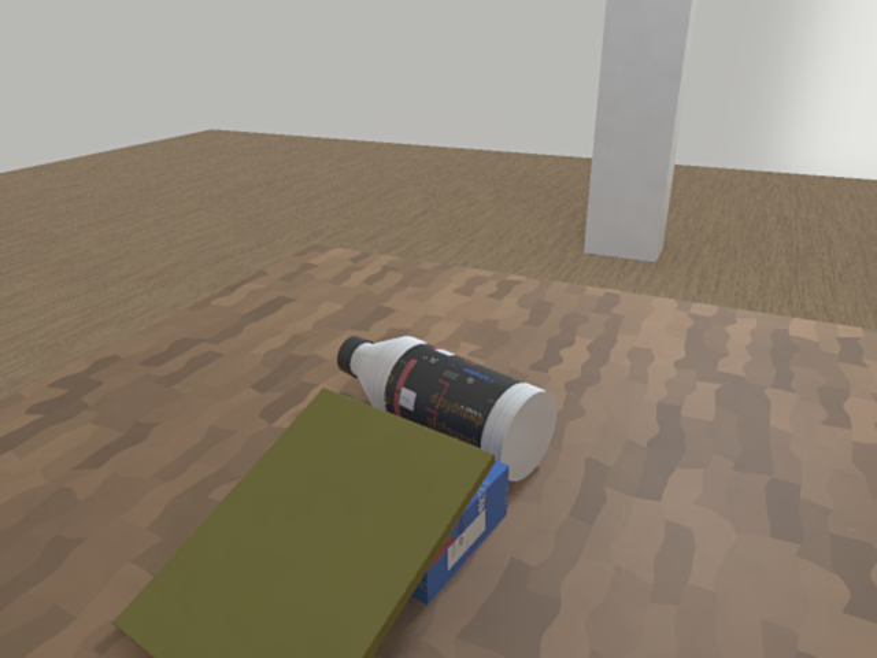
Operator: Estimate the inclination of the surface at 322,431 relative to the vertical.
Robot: 70 degrees
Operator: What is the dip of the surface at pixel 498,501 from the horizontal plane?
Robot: 90 degrees
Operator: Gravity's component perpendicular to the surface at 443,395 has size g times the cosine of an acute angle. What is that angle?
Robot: 50 degrees
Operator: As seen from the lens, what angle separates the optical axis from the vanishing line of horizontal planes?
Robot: 26 degrees
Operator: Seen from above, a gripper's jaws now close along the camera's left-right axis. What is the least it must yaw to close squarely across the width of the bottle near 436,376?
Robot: 48 degrees
